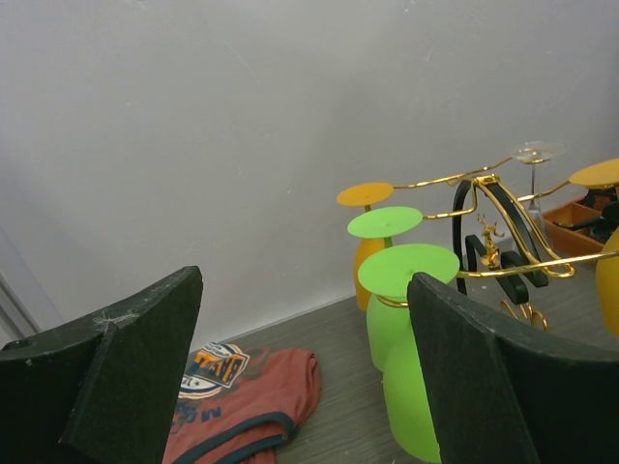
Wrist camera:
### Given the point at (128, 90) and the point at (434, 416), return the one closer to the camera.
The point at (434, 416).

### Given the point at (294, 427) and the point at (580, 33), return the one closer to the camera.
The point at (294, 427).

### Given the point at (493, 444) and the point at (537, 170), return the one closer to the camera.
The point at (493, 444).

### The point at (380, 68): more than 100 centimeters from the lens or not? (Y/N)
N.

